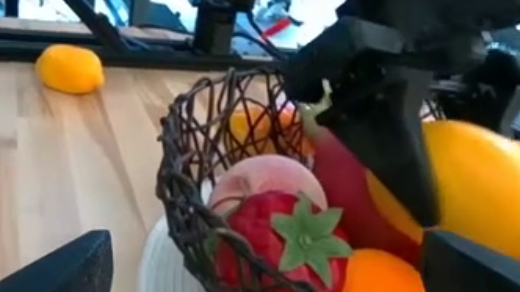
How deep is the fruit located at (492, 190) relative to the fingertips, in the gripper's pointing direction?
[a] 128 mm
[b] 64 mm
[c] 510 mm
[d] 255 mm
a
left or right of the jaws: the fruit located at (492, 190)
[a] left
[b] right
b
